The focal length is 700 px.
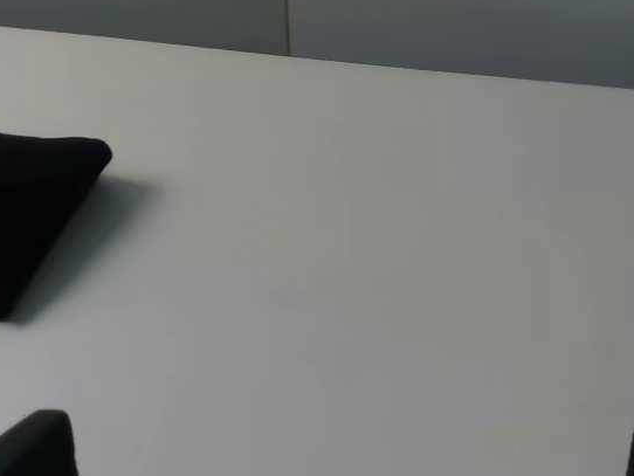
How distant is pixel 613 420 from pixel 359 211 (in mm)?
225

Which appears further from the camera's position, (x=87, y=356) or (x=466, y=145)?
(x=466, y=145)

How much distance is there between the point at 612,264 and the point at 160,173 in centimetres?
34.4

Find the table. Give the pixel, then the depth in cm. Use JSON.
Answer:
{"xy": [419, 261], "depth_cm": 49.2}

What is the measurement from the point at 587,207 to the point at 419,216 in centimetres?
12.5

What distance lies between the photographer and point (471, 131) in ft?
1.946

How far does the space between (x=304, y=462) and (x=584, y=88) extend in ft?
1.425

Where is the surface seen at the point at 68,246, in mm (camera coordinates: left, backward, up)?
(179, -513, -6)

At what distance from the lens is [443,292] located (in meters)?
0.471

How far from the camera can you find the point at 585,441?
1.289 ft

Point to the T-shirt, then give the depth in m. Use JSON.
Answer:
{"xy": [9, 213], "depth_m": 0.493}

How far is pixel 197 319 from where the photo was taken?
46.2cm

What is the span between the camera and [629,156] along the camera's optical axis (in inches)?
22.27

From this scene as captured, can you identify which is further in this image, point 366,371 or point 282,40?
point 282,40

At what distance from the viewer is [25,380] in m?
0.433

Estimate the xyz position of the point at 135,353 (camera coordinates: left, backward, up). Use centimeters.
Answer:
(11.4, -44.4, -7.3)

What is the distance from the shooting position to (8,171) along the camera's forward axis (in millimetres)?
513

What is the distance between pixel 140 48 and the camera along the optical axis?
2.305 ft

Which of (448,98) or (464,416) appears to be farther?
(448,98)
